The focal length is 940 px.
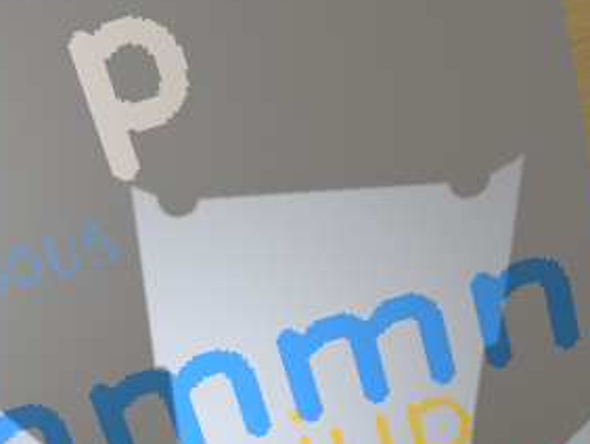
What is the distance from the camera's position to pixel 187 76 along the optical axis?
0.129m

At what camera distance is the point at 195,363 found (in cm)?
14.0

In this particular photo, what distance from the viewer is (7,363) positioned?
0.450ft

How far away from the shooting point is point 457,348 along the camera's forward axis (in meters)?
0.144

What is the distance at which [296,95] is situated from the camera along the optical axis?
5.16 inches

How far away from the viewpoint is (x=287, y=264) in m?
0.138

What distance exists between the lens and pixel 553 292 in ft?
0.470
